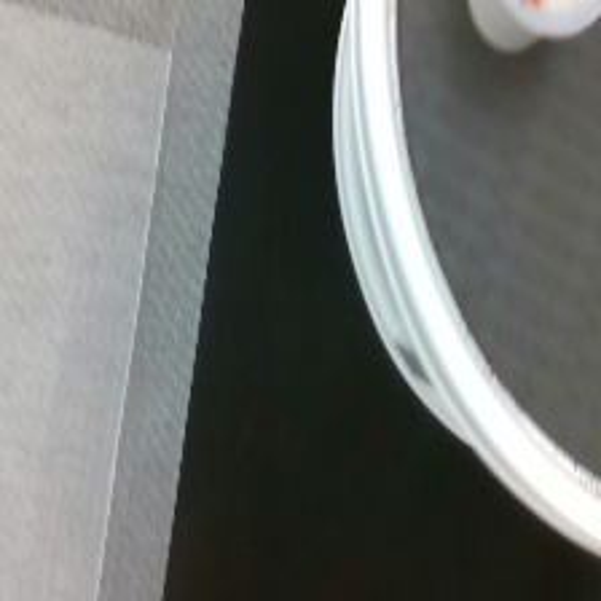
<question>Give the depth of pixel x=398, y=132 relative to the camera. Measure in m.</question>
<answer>0.263</answer>
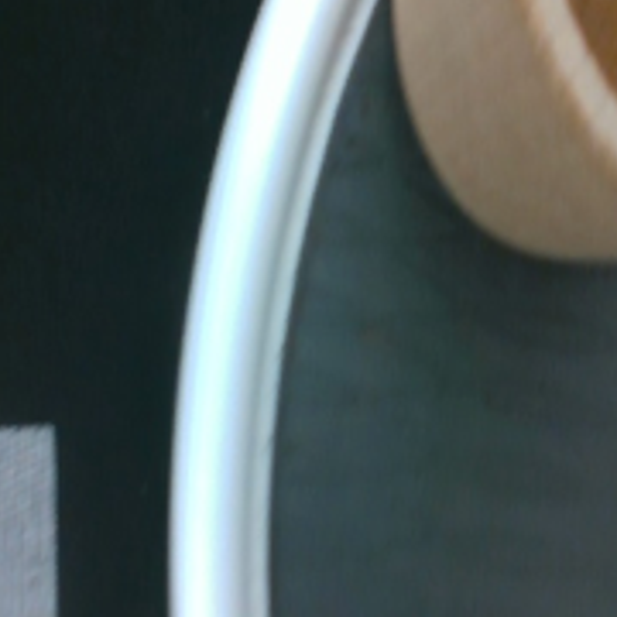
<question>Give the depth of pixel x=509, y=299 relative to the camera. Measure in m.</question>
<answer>0.159</answer>
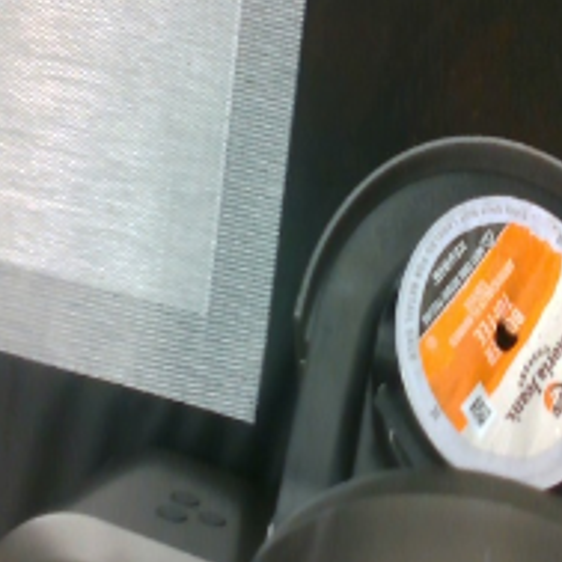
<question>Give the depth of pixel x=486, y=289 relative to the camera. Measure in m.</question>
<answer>0.174</answer>
